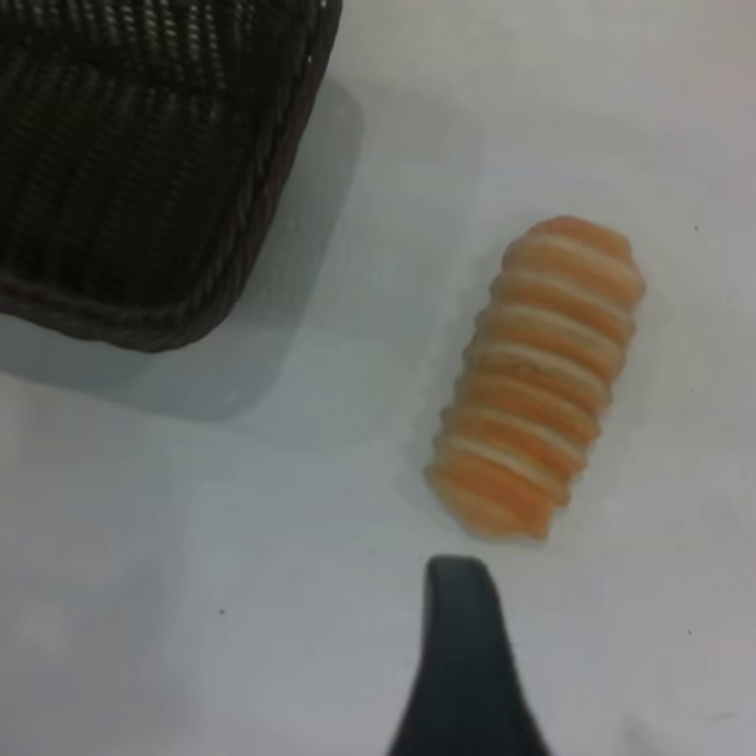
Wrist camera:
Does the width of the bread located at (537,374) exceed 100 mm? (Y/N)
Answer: N
